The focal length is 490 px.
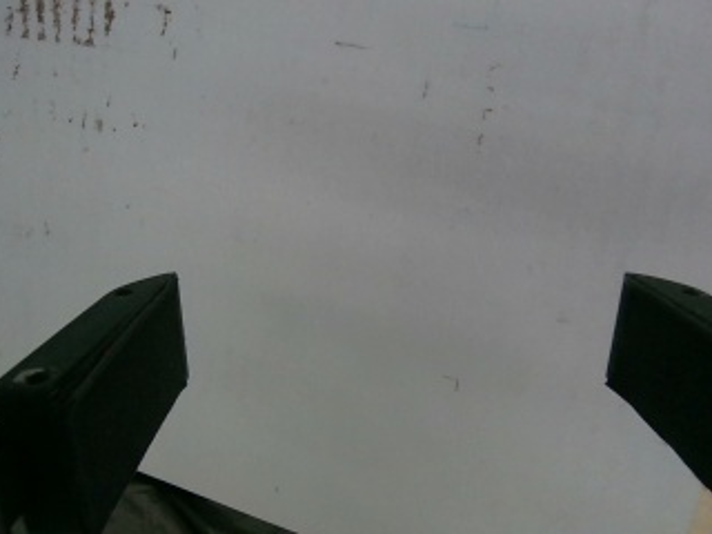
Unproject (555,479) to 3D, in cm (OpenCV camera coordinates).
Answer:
(8.6, 9.2, 20.9)

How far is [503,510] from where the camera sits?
21.7cm

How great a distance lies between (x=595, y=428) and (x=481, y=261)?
0.084 m

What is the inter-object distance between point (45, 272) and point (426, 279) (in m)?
0.216

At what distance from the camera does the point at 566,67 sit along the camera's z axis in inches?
7.55

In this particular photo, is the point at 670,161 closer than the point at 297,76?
Yes

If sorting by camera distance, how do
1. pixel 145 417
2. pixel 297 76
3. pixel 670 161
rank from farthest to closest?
pixel 297 76
pixel 670 161
pixel 145 417

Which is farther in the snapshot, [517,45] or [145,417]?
[517,45]

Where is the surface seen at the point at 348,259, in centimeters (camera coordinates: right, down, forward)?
(-0.4, -0.4, 22.4)

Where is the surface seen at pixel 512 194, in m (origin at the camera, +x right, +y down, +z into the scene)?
(0.065, -0.030, 0.202)

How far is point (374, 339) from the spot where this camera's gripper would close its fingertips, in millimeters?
115

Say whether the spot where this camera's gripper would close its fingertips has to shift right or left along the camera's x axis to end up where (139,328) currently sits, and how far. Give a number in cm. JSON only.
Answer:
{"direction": "left", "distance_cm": 4.3}

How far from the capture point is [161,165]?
9.65 inches

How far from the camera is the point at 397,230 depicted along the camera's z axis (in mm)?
216

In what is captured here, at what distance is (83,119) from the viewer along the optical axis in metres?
0.255

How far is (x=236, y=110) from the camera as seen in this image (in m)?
0.231

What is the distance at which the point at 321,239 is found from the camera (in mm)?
226

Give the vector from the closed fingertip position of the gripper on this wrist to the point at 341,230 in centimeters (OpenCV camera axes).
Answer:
(-1.4, -2.3, 11.1)

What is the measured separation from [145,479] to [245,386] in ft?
0.297

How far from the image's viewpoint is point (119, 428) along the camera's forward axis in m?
0.072

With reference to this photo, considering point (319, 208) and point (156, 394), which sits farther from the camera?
point (319, 208)

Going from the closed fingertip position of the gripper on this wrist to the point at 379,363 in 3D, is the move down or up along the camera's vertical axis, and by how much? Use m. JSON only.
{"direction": "down", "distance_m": 0.039}

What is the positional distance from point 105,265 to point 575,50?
249 mm

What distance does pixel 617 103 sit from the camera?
0.618ft

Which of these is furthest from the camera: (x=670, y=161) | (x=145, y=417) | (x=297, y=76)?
(x=297, y=76)

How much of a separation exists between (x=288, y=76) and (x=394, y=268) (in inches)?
3.98

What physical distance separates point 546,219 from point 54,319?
267 millimetres
